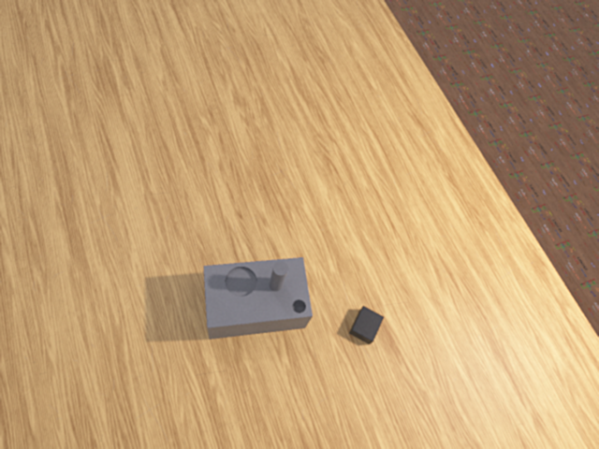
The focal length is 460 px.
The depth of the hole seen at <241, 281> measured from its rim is 0.6 centimetres.
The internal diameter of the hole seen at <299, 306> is 1.7 centimetres.
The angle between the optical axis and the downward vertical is 27°.
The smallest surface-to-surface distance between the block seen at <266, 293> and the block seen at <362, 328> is 5.7 centimetres.
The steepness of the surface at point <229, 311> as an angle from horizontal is 0°.
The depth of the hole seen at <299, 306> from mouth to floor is 1.2 centimetres.
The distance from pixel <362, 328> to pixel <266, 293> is 13.7 centimetres.
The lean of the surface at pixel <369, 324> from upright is 90°.
